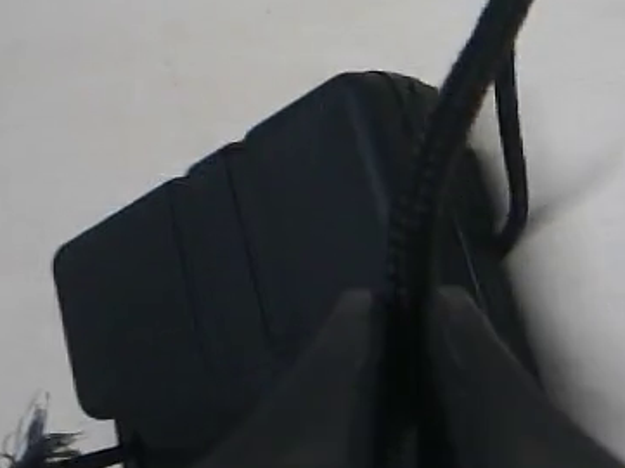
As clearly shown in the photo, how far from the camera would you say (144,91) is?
0.476 m

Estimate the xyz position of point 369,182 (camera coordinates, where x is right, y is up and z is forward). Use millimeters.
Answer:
(18, 16, 270)

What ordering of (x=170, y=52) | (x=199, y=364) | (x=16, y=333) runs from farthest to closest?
1. (x=16, y=333)
2. (x=170, y=52)
3. (x=199, y=364)

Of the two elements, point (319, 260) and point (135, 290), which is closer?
point (319, 260)

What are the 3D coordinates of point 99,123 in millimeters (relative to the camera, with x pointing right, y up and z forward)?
(-123, 64, 504)

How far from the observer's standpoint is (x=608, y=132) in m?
0.293

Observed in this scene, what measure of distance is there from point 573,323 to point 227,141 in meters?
0.201

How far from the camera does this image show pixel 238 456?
0.256 ft

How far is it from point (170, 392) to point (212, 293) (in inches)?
1.69

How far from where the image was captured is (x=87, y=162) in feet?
1.680

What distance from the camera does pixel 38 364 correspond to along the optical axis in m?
0.542

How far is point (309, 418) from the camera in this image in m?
0.085

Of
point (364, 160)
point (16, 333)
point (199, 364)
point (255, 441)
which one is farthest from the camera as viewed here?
point (16, 333)

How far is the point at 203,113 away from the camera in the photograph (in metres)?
0.443

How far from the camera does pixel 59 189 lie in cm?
53.1

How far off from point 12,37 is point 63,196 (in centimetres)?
12.4

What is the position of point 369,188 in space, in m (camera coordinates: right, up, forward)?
(0.018, 0.014, 0.270)

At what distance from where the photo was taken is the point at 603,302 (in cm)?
29.5

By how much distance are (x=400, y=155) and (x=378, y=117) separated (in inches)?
0.57

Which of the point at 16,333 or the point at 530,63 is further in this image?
the point at 16,333

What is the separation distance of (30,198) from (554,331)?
365 mm

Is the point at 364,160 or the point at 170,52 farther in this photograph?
the point at 170,52

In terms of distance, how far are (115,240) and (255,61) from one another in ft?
0.385
